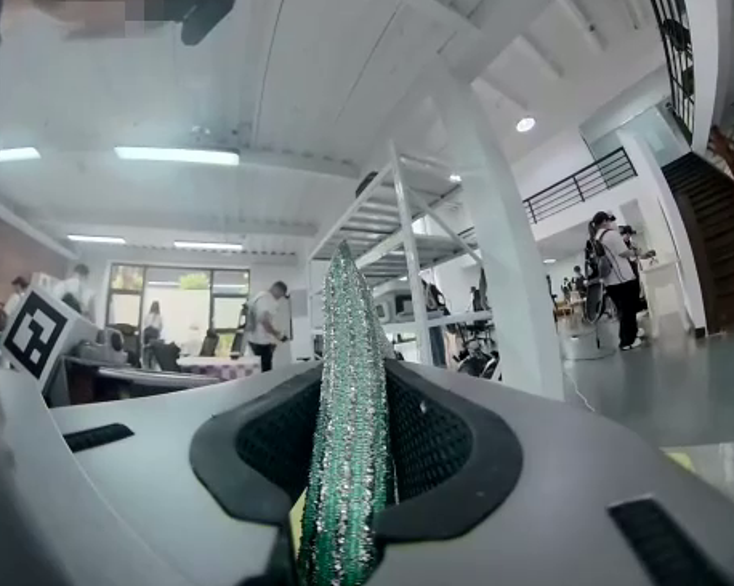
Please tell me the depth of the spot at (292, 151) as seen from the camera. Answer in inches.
88.7 inches
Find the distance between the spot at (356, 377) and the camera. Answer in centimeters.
8.6 centimeters
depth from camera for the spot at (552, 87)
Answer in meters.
3.399 meters
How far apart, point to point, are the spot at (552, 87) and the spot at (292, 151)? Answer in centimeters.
593.5 centimeters
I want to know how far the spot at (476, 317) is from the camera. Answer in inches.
48.0 inches
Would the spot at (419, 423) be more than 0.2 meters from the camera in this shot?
no
